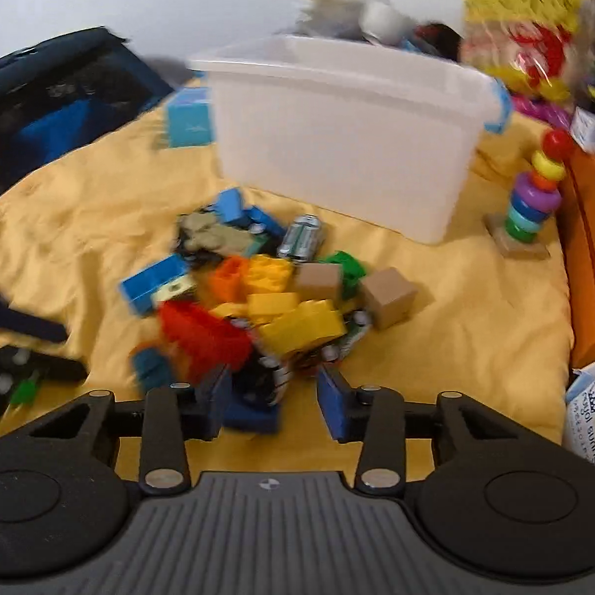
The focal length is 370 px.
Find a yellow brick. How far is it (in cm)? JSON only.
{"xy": [269, 275], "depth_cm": 26.8}
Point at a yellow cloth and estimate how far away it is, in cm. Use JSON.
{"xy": [486, 332], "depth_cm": 24.2}
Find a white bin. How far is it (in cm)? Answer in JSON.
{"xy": [365, 132], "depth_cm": 26.7}
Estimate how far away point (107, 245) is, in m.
0.319
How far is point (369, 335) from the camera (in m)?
0.251
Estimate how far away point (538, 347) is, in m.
0.223
